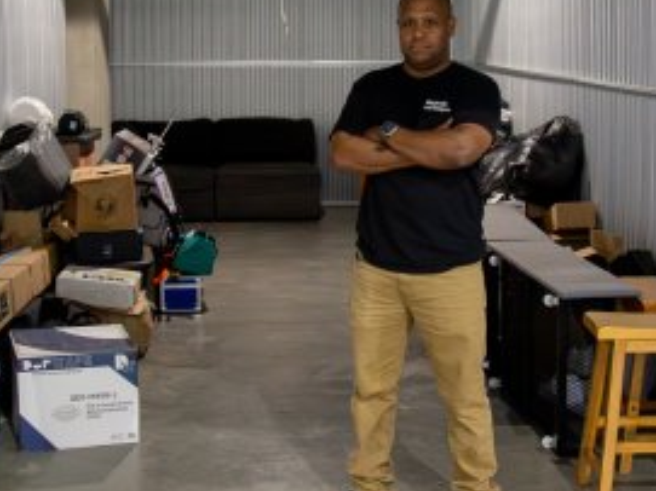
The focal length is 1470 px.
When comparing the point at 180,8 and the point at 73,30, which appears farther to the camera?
the point at 180,8

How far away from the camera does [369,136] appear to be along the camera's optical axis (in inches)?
183

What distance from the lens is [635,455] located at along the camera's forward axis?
579 centimetres

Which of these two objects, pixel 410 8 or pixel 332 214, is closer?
pixel 410 8

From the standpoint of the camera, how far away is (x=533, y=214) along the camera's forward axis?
8.33 meters

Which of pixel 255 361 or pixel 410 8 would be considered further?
pixel 255 361

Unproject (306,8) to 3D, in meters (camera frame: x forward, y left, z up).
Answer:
(14.87, 0.22, 2.41)

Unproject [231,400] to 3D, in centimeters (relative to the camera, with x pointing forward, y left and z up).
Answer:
(690, 46, -73)

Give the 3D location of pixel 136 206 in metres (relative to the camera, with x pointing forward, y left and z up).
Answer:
(8.44, 1.10, 0.22)

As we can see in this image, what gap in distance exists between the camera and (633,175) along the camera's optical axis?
23.6 feet

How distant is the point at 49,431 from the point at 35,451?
0.10 m

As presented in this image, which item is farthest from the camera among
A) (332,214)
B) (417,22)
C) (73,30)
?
(332,214)

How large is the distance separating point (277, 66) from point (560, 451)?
954 centimetres

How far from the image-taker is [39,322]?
24.2 feet

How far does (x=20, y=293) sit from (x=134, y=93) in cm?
833

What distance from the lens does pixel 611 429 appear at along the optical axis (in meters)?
5.05

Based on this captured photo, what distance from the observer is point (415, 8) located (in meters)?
4.58

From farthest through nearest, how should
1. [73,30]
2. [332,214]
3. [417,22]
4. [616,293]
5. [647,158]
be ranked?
[332,214] → [73,30] → [647,158] → [616,293] → [417,22]

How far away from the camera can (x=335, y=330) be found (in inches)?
338

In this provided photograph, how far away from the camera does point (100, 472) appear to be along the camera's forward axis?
5710mm

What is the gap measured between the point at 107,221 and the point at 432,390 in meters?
2.10

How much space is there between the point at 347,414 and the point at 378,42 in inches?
346

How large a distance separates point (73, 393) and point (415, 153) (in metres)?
2.18
